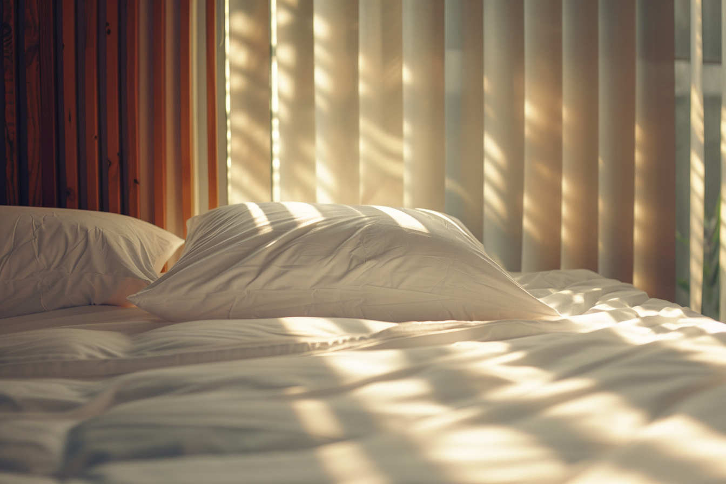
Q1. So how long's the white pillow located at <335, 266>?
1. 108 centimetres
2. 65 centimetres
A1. 2

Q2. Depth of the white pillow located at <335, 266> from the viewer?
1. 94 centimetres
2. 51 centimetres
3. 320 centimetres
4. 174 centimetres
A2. 1

